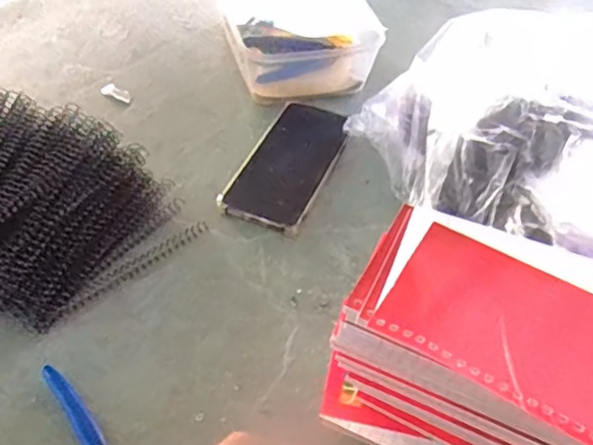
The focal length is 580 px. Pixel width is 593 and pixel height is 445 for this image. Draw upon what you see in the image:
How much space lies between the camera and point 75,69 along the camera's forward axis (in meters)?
0.708

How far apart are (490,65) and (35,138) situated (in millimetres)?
424

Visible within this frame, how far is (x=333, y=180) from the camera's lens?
571mm

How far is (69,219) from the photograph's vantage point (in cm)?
47.2

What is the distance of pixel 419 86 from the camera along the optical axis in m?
0.587

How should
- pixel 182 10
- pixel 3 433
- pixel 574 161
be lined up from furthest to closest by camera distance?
pixel 182 10 → pixel 574 161 → pixel 3 433

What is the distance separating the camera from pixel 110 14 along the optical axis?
0.792 metres

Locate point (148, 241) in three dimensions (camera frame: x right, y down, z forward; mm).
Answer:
(-129, 17, 509)

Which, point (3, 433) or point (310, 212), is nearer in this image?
point (3, 433)

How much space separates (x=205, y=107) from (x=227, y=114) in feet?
0.092

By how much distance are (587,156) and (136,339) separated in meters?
0.378

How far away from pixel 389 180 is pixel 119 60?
1.250 ft

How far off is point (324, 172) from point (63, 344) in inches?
11.15

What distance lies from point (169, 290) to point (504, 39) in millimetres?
394

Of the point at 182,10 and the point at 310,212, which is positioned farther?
the point at 182,10

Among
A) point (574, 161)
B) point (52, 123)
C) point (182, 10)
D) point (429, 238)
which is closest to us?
point (429, 238)

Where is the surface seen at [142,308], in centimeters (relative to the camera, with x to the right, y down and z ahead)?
(-12.4, 6.9, 46.9)

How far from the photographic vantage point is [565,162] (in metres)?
0.466

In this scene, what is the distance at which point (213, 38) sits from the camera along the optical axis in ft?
2.507

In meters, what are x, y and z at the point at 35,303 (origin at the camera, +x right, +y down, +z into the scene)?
(-0.200, 0.062, 0.448)

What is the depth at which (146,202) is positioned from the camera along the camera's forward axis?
525 mm

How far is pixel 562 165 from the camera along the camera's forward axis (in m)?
0.468

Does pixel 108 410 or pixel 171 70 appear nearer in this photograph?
pixel 108 410
